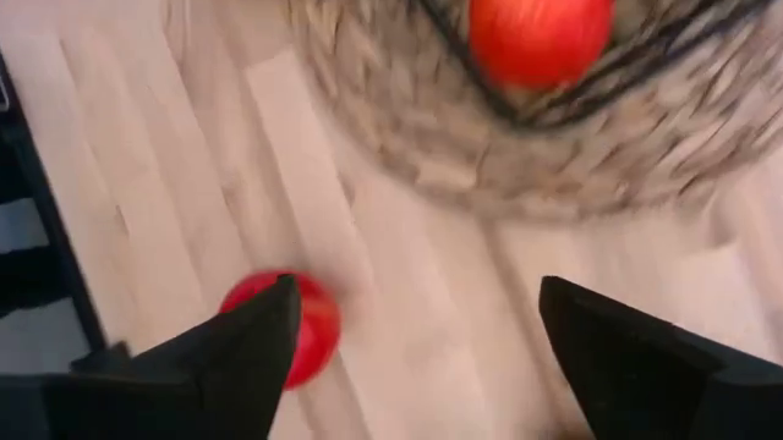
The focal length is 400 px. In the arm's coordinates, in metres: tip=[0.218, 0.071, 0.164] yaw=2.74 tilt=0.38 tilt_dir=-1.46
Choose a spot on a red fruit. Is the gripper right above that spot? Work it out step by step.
Red fruit: at (311, 324)
Going straight down, the gripper lands at: (451, 240)
Gap right in the image ≈ -0.083 m
Gap up in the image ≈ -0.048 m
Image right, in the arm's axes = (cos(yaw), sin(yaw)) = (cos(2.74), sin(2.74)) = (-0.920, 0.391)
Image up, in the arm's axes = (-sin(yaw), cos(yaw)) = (-0.391, -0.920)
Move = gap right × image right + gap up × image up = -0.083 × (-0.920, 0.391) + (-0.048) × (-0.391, -0.920) = (0.095, 0.012) m
Target = tip + move = (0.218, 0.071) + (0.095, 0.012) = (0.313, 0.083) m
Length of the move = √(0.095² + 0.012²) = 0.096 m
Lined up (within 0.02 m)? 0.096 ≥ 0.02, so no
